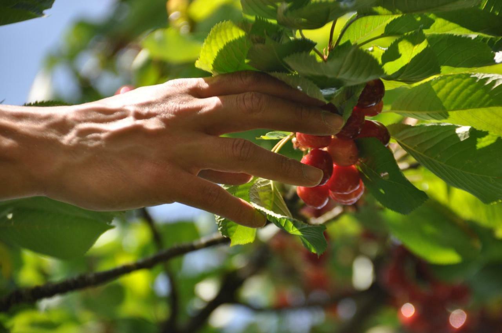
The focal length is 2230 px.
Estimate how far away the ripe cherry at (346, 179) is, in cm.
131.6
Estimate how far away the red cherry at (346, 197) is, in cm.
132.5
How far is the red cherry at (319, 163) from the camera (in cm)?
129.9
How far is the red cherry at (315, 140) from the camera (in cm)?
129.3
